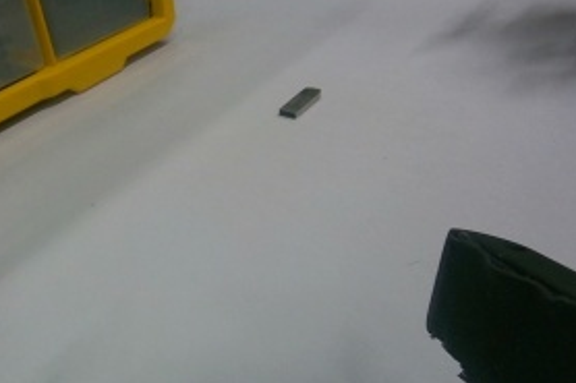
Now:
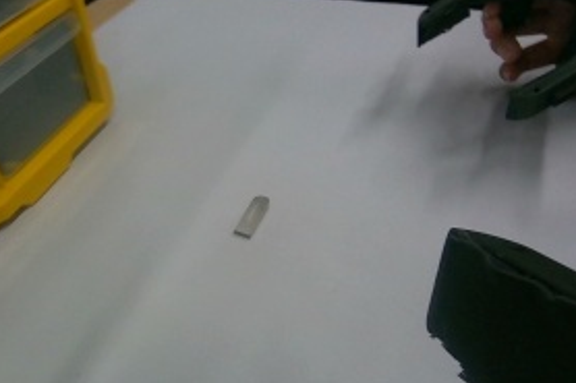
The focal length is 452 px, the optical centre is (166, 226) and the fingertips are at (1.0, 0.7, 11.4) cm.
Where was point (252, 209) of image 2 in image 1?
[301, 97]
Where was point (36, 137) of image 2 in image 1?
[93, 30]
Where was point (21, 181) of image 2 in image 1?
[74, 61]
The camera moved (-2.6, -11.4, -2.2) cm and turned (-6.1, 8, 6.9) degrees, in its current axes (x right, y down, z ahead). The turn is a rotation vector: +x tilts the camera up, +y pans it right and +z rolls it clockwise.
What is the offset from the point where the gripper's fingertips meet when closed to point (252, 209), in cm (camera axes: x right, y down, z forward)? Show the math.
Same point in image 1: (301, 97)
Lens distortion: small
Without the rotation = (301, 97) rotated by (6.1, -8, -6.9) degrees = (219, 36)
Disparity in y = 36 − 209 = -173 px
Pixels from centre = 36 − 226 = -190 px
Depth = (focal length × move down − pixels from centre × move ahead) / disparity = (452 × (-11.4) − (-190) × (-2.2)) / (-173) = (-5152.8 − 418) / (-173) = -5570.8 / (-173) = 32.2 cm
Right of the camera = (x − centre x) × depth / focal length = (252 − 166) × 32.2 / 452 = 6.1 cm
Down from the camera = (y − centre y) × depth / focal length = (209 − 226) × 32.2 / 452 = -1.2 cm
Offset = (right, down, depth) − fingertips = (6.1, -1.2, 32.2) − (1.0, 0.7, 11.4) = (5.1, -1.9, 20.8) cm
Would closing now pinch that exact spot? no
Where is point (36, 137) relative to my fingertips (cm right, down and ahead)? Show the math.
Same point in image 1: (93, 30)
Lens distortion: small
Without the rotation = (93, 30) rotated by (6.1, -8, -6.9) degrees = (-8, -24)
Disparity in y = -24 − 137 = -161 px
Pixels from centre = -24 − 226 = -250 px
Depth = (focal length × move down − pixels from centre × move ahead) / disparity = (452 × (-11.4) − (-250) × (-2.2)) / (-161) = (-5152.8 − 550) / (-161) = -5702.8 / (-161) = 35.4 cm
Right of the camera = (x − centre x) × depth / focal length = (36 − 166) × 35.4 / 452 = -10.2 cm
Down from the camera = (y − centre y) × depth / focal length = (137 − 226) × 35.4 / 452 = -7.0 cm
Offset = (right, down, depth) − fingertips = (-10.2, -7.0, 35.4) − (1.0, 0.7, 11.4) = (-11.2, -7.7, 24.0) cm
Would closing now pinch that exact spot? no
